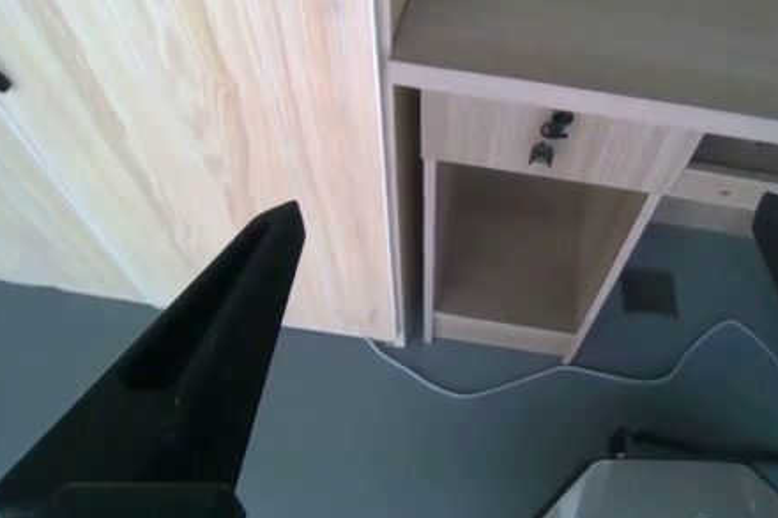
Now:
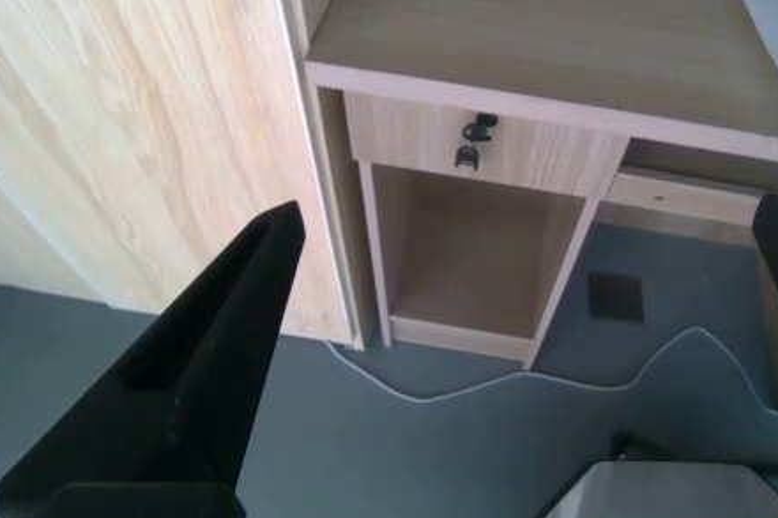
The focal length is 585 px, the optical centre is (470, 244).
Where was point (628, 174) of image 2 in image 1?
[696, 169]
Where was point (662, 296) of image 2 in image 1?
[695, 290]
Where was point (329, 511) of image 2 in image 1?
[379, 507]
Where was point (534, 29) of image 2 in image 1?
[607, 27]
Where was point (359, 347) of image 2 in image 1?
[400, 344]
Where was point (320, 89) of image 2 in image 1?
[397, 88]
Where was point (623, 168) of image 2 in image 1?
[692, 164]
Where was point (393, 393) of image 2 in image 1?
[436, 389]
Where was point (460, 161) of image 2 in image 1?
[534, 158]
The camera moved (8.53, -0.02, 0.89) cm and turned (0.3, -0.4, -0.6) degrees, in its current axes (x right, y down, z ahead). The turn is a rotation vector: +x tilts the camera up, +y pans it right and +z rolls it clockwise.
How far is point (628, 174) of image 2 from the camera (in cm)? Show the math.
Same point in image 1: (696, 169)
Lens distortion: small
Without the rotation = (696, 169) rotated by (-0.3, 0.4, 0.6) degrees = (701, 174)
Parallax in x = 701 - 628 = 73 px
Pixels from centre = 701 - 470 = 231 px
Depth = (focal length * move right - pixels from centre * move ahead) / parallax = (585 * 8.53 - 231 * 0.89) / 73 = (4990.05 - 205.59) / 73 = 4784.46 / 73 = 65.5 cm
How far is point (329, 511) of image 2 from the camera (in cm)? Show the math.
Same point in image 1: (379, 507)
Lens distortion: small
Without the rotation = (379, 507) rotated by (-0.3, 0.4, 0.6) degrees = (380, 509)
Parallax in x = 380 - 329 = 51 px
Pixels from centre = 380 - 470 = -90 px
Depth = (focal length * move right - pixels from centre * move ahead) / parallax = (585 * 8.53 - (-90) * 0.89) / 51 = (4990.05 - (-80.1)) / 51 = 5070.15 / 51 = 99.4 cm
